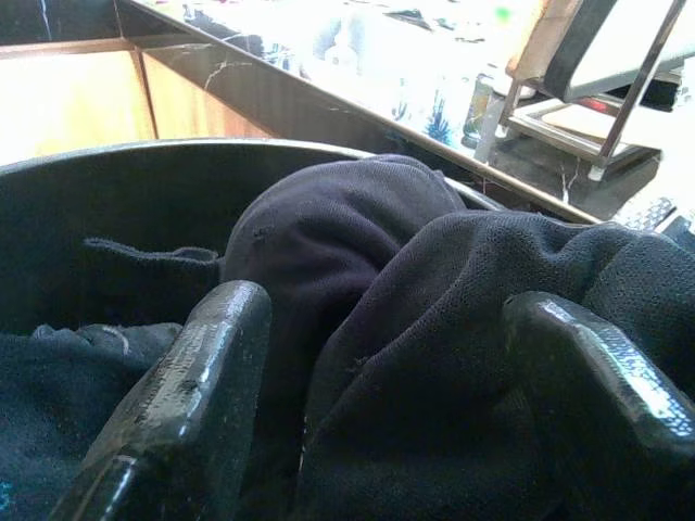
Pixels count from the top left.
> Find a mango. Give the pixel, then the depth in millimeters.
I don't see a mango.
